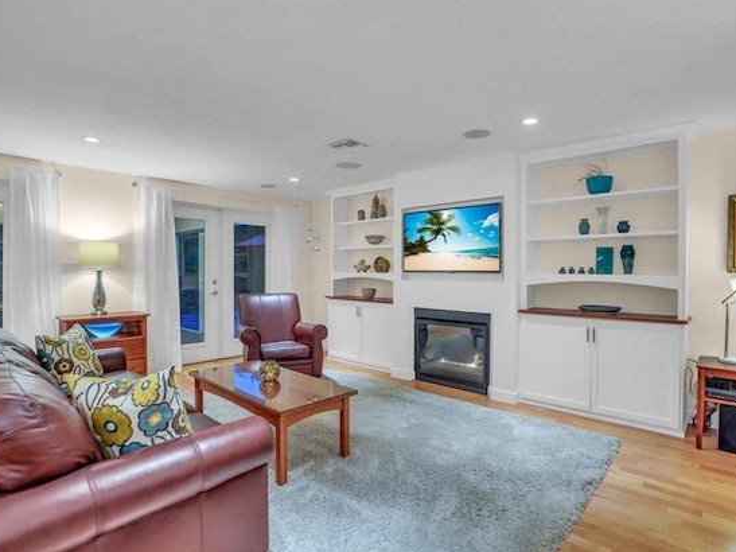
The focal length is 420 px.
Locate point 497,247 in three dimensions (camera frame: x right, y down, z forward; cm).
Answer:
(124, -28, 408)

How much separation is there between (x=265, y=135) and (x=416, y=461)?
104 inches

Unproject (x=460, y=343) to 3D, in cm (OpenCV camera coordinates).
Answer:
(96, 70, 439)

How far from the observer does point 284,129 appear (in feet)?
10.7

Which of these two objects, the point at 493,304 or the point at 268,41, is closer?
the point at 268,41

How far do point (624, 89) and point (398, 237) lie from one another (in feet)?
8.97

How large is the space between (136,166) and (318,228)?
2.68 meters

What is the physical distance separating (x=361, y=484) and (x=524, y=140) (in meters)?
2.86

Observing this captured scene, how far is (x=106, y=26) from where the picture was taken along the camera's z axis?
1.87 m

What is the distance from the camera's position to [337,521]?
2.08 m

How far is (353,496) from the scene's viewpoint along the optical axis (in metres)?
2.30

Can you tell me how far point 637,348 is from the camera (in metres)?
3.31

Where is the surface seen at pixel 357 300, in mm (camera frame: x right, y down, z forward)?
(-136, 316, 5417)

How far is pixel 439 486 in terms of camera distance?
2400 millimetres

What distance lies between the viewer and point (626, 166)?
3.62m

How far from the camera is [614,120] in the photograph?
3.01 metres

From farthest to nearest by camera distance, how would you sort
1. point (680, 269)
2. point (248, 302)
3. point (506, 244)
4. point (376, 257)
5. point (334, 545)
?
point (376, 257), point (248, 302), point (506, 244), point (680, 269), point (334, 545)

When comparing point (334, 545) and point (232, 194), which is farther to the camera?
point (232, 194)

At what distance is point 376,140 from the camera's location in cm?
352

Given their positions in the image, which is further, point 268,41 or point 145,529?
point 268,41

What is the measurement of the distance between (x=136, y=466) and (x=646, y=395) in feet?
11.4

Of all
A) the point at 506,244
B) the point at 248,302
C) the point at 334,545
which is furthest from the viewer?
the point at 248,302

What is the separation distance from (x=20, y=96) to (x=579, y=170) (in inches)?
167
